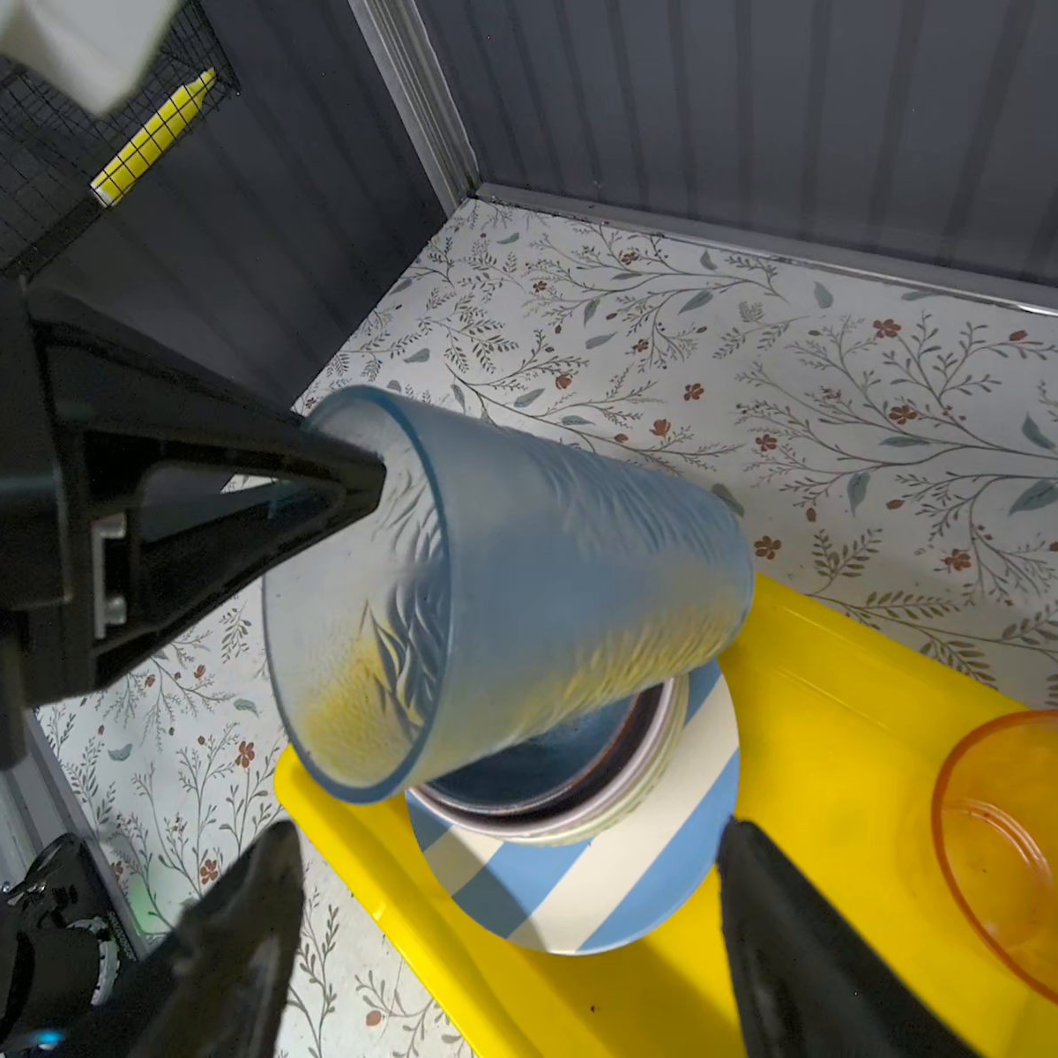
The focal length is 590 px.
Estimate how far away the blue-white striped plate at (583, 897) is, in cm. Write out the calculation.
True span ~ 16.6 cm
Edges: (453, 897), (737, 773)
Span in pixels = sqrt((737 - 453)**2 + (897 - 773)**2) = 310 px
Depth = focal length * true span / span in pixels = 590 * 16.6 / 310 = 31.6 cm
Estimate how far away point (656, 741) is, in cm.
24.1
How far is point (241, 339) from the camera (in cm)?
65.1
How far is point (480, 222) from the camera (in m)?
0.70
